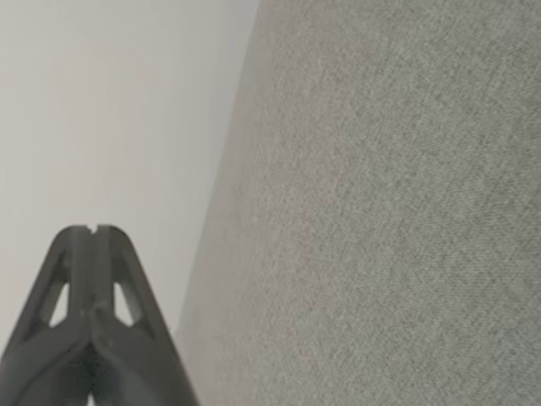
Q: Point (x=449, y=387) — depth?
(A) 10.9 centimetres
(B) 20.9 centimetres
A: B
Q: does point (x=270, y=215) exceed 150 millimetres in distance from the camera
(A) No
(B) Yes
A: B
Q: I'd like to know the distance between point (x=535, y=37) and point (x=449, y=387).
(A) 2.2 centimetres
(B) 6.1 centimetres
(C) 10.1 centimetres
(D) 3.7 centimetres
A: C
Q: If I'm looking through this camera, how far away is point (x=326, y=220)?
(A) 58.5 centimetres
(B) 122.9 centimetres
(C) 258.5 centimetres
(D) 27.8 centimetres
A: D
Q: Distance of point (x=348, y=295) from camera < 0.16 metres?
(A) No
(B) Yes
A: A
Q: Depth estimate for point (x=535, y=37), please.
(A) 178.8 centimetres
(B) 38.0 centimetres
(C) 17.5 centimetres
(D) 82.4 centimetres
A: C
